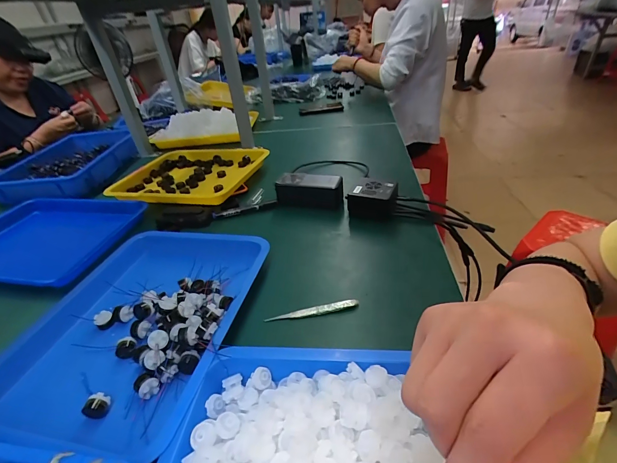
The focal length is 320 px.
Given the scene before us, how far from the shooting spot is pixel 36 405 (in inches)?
13.27

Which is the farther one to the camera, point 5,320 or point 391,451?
point 5,320

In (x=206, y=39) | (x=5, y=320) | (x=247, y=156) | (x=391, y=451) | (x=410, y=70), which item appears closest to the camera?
(x=391, y=451)

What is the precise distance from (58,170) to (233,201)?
53.6 centimetres

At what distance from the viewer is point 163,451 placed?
0.272m

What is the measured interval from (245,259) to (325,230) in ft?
0.492

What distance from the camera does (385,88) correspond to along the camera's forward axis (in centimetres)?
140.4

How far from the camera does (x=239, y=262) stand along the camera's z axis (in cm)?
49.0

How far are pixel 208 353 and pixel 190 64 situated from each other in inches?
90.77

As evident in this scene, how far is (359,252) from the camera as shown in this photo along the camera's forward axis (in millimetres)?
508

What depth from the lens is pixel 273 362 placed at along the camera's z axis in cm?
33.0

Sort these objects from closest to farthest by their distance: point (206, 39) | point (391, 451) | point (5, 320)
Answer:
point (391, 451) < point (5, 320) < point (206, 39)

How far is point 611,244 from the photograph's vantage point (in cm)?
25.5

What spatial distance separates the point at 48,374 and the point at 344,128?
931 millimetres

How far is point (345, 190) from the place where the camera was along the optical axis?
0.663 meters

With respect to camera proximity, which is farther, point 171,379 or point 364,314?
point 364,314

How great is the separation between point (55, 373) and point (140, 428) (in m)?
0.142

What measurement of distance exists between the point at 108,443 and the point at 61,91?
1.436 m

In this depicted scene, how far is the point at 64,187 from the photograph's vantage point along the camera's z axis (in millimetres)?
739

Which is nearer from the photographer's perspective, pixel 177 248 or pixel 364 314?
pixel 364 314

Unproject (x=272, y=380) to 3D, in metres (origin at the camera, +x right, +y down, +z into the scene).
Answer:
(-0.038, 0.156, 0.334)

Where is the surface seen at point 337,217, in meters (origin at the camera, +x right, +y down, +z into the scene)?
(0.055, -0.026, 0.591)

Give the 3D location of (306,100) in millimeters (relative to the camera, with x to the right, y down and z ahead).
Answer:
(-7, -567, 1377)
